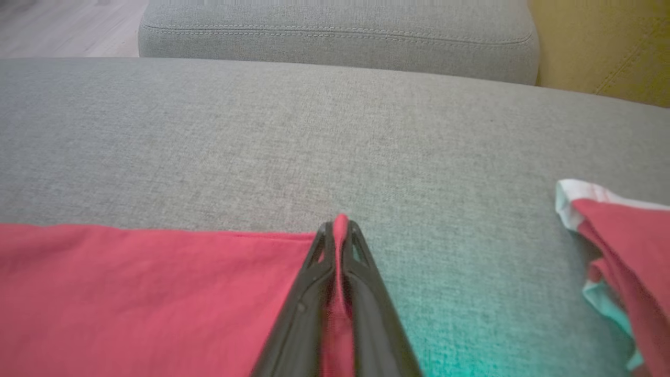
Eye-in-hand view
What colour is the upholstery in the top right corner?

Mustard yellow

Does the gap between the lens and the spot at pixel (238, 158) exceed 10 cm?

yep

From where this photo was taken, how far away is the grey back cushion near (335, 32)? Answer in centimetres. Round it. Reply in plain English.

Looks like 28 cm.

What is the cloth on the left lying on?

The cloth on the left is lying on a grey fabric seat.

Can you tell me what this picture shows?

A dark gripper pinches the edge of a red cloth on a grey fabric sofa, with another red and white piece of cloth on the right.

